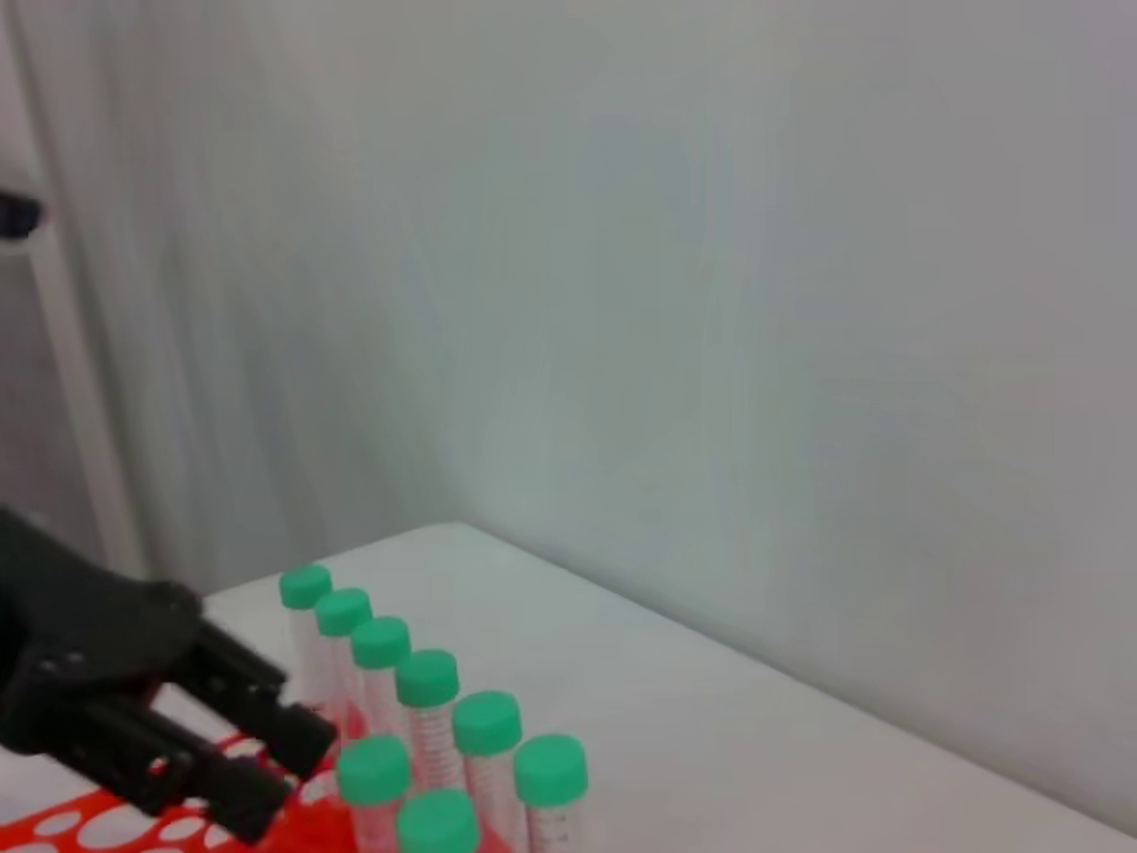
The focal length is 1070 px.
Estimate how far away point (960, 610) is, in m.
0.443
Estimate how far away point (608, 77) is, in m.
0.532
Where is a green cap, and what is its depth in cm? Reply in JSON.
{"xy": [551, 768], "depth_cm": 29.2}
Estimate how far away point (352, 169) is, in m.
0.760
